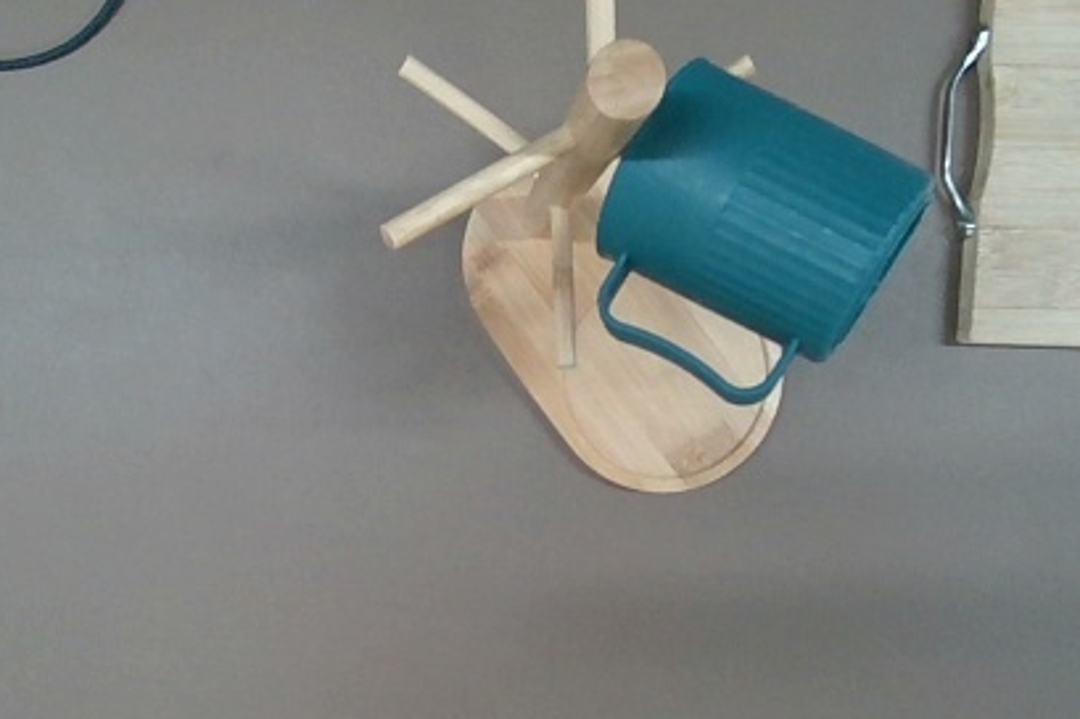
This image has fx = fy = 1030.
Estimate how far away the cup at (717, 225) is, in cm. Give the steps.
Actual size ≈ 9.8 cm
Edges: (617, 169), (864, 307)
Apparent size = sqrt((864 - 617)^2 + (307 - 169)^2) = 283 px
Distance from the camera = focal length * actual size / apparent size = 1030 * 9.8 / 283 = 35.7 cm
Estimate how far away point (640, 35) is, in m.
0.59
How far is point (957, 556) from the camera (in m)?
0.62
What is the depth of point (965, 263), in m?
0.59
